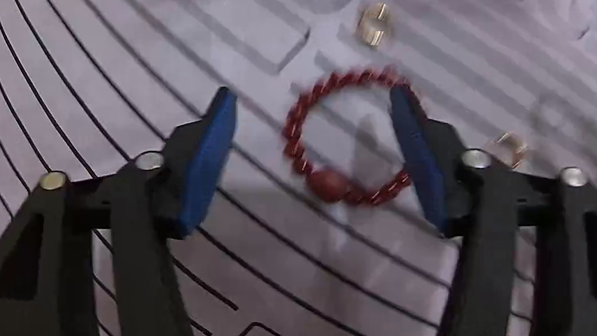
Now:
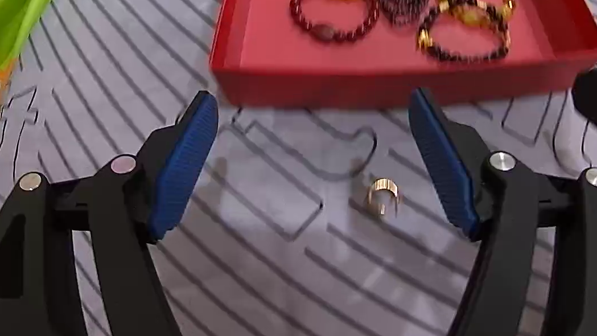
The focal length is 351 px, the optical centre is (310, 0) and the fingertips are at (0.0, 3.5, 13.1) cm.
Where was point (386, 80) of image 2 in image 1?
out of view
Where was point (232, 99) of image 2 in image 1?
out of view
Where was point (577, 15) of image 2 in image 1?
out of view
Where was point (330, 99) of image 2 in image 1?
out of view
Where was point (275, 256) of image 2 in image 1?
[261, 99]
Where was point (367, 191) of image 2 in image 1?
[358, 20]
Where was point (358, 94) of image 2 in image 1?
out of view
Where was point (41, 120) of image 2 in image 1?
out of view
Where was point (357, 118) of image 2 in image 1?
out of view
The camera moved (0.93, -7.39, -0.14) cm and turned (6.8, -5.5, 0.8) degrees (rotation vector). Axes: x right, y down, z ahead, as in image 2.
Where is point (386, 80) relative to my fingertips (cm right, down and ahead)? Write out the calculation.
Match in image 1: out of view, so can't triangulate
Depth ≈ 17.0 cm
Right of the camera ≈ 3.8 cm
Down from the camera ≈ 4.0 cm
From the fingertips = (right, down, depth) - fingertips = (3.8, 4.0, 17.0) - (0.0, 3.5, 13.1) = (3.8, 0.5, 3.9) cm
Between the fingers? no
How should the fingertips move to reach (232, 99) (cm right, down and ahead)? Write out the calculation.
Match in image 1: out of view, so can't triangulate
Depth ≈ 19.4 cm
Right of the camera ≈ -4.5 cm
Down from the camera ≈ 5.7 cm
From the fingertips = (right, down, depth) - fingertips = (-4.5, 5.7, 19.4) - (0.0, 3.5, 13.1) = (-4.5, 2.2, 6.3) cm
Between the fingers? no
